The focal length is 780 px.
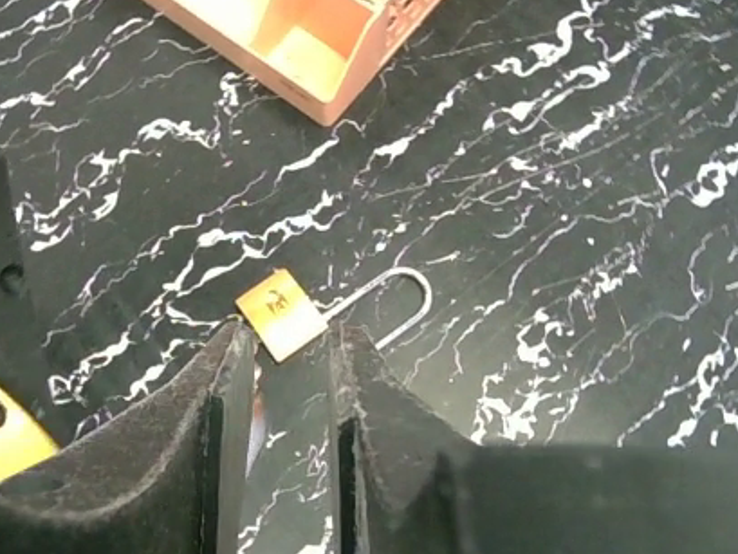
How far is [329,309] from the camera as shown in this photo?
59.1cm

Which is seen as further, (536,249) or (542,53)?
(542,53)

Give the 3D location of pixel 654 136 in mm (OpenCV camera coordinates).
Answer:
(231, -115, 643)

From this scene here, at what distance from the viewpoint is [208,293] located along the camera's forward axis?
0.591m

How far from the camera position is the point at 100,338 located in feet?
1.897

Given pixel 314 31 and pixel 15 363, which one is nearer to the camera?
pixel 15 363

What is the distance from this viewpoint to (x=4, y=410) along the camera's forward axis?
8.32 inches

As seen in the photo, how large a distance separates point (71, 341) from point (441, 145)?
32.6 centimetres

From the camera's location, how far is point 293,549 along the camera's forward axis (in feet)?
1.778

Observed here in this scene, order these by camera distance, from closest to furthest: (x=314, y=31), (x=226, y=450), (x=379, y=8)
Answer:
1. (x=226, y=450)
2. (x=379, y=8)
3. (x=314, y=31)

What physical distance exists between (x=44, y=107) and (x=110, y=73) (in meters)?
0.062

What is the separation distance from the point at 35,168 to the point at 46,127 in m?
0.038

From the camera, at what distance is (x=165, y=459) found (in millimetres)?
80

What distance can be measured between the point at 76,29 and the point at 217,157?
177 mm

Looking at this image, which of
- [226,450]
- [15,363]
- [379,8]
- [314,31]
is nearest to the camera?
[226,450]

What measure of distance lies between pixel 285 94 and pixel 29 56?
0.740 ft

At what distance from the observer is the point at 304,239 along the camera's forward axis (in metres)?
0.606

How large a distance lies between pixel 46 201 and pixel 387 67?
29.9 cm

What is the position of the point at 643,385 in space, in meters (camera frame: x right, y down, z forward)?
(0.199, 0.078, 0.584)

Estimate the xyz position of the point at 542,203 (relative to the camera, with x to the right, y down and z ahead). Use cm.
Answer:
(13.5, -5.9, 62.3)

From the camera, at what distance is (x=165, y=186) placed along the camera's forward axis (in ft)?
2.014

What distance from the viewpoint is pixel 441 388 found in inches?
22.73

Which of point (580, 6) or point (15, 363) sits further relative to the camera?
point (580, 6)
